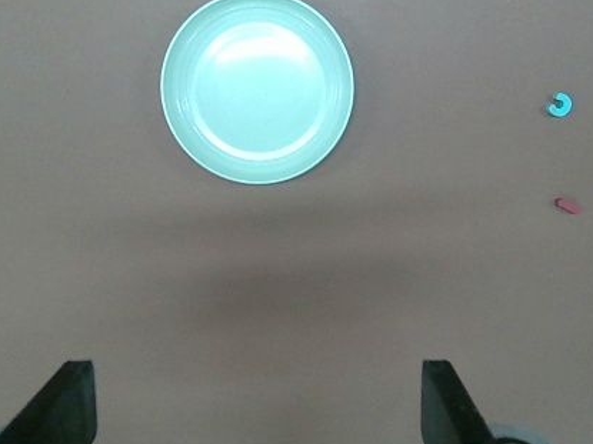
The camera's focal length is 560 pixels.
Q: Tool tip moves 100 cm along its heading. Still short of the green plate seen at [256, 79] afterwards? Return a boolean.
A: False
Q: Should the TCP slide left or right to align with the green plate?
A: Left, I think.
Q: Which way, up or down in the wrist camera picture, should the jaws move so they point straight at the green plate?
A: Move the hand up.
